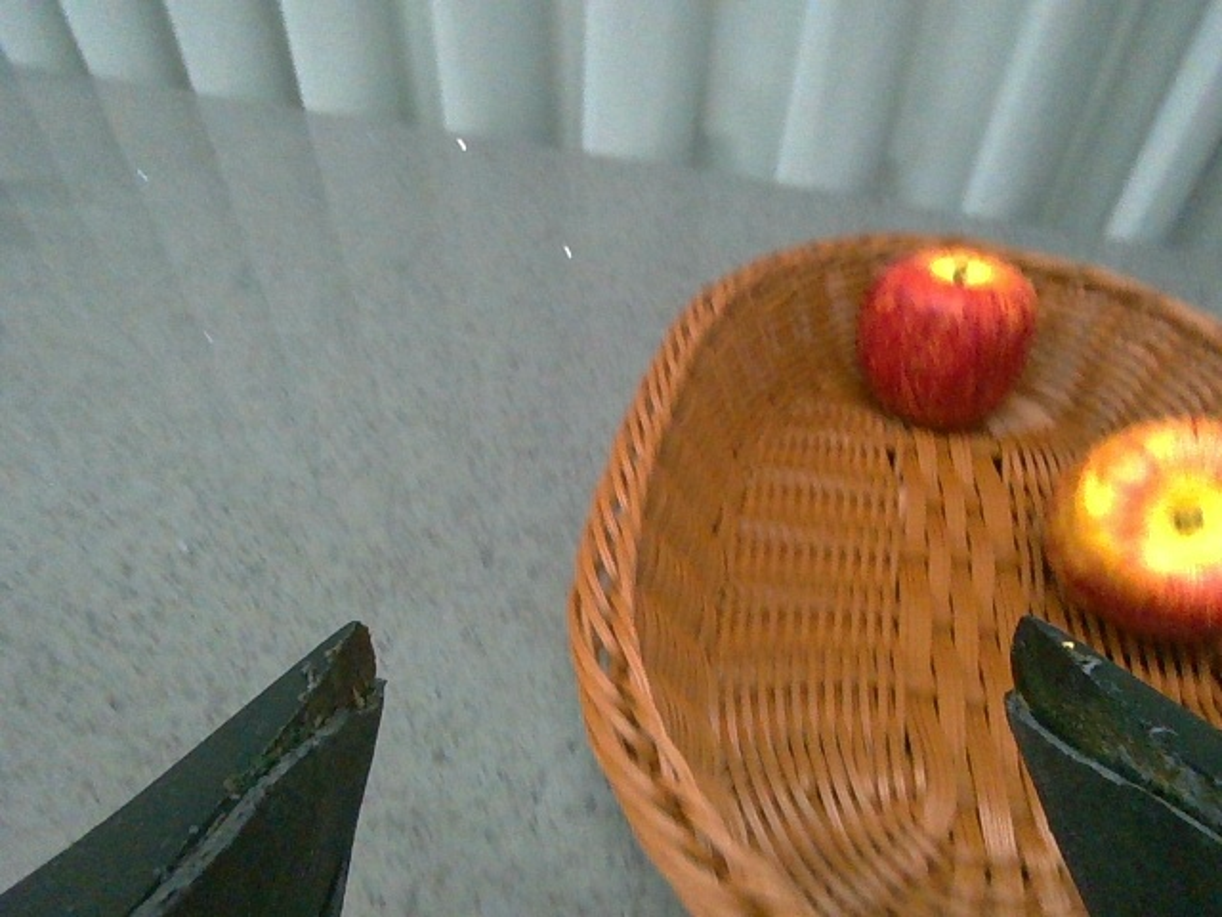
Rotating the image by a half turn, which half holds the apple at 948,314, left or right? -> left
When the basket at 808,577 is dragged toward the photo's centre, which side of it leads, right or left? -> left
